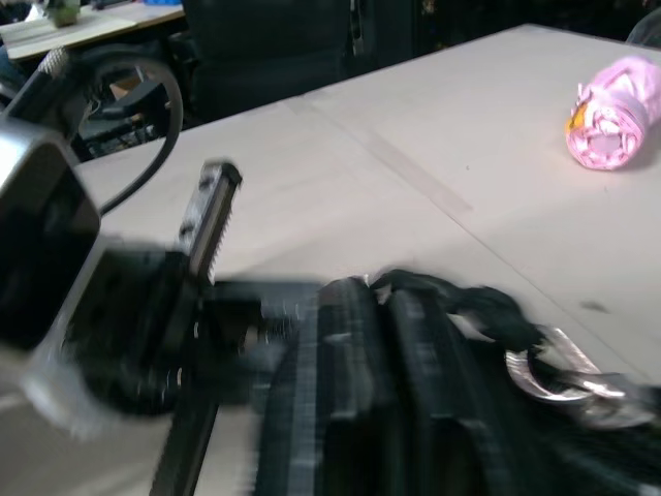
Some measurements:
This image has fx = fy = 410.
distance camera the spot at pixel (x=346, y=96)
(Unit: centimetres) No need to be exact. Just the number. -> 52
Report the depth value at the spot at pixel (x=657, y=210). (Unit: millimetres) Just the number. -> 278
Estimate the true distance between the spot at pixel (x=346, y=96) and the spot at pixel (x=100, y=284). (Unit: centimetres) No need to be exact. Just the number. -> 47
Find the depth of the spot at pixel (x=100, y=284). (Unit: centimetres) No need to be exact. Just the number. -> 12
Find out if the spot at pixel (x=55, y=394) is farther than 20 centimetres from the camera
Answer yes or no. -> No
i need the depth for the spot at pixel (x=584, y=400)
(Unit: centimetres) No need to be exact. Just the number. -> 8
